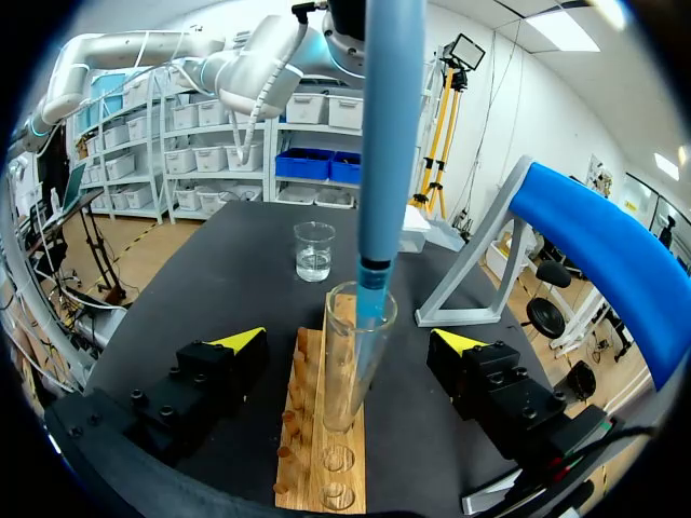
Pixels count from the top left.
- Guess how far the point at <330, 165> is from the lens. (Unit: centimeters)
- 164.6 cm
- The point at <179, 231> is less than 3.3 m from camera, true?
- yes
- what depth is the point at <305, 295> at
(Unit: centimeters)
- 35.0 cm
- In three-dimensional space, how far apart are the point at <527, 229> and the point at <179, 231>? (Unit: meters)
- 2.454 m
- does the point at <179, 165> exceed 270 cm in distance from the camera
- no
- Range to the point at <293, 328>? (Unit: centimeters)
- 29.1 cm
